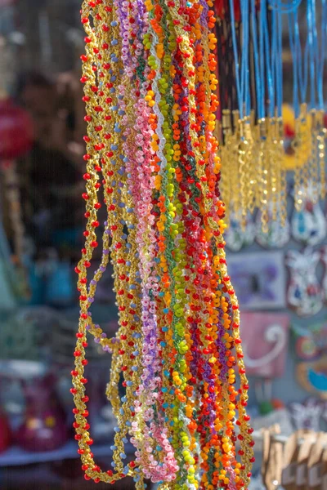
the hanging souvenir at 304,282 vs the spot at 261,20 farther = hanging souvenir at 304,282
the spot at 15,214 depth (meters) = 1.005
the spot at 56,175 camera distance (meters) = 1.003
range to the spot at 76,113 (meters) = 0.971
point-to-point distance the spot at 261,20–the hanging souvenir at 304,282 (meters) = 0.453
